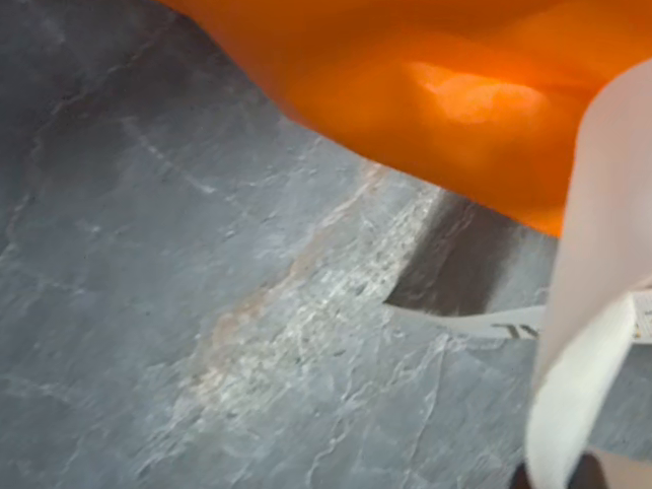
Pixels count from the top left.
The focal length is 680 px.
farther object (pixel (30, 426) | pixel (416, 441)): Pixel (416, 441).
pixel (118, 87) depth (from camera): 14.5 centimeters.
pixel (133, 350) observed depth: 16.4 centimeters.
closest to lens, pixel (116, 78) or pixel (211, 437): Pixel (116, 78).
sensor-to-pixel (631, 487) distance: 9.4 centimeters.
